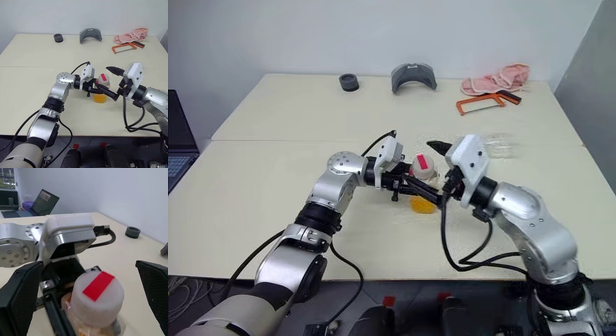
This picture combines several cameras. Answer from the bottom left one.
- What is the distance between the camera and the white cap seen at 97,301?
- ~10.1 cm
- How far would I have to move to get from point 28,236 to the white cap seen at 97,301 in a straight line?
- ~13.4 cm
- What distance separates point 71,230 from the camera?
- ~11.7 cm
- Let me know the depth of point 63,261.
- ~15.9 cm
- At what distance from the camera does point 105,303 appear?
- ~10.0 cm
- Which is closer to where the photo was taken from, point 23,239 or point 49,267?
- Point 49,267
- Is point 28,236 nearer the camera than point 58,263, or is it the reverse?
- Point 58,263
